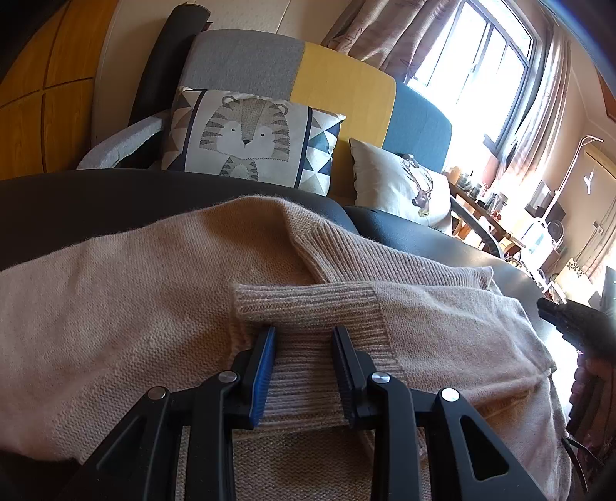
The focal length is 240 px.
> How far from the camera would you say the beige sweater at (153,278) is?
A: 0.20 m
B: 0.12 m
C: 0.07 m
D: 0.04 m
B
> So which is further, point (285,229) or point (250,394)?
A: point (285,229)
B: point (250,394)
A
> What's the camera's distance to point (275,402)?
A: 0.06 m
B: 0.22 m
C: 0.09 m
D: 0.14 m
C
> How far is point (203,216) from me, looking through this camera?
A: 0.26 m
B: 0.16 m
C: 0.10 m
B
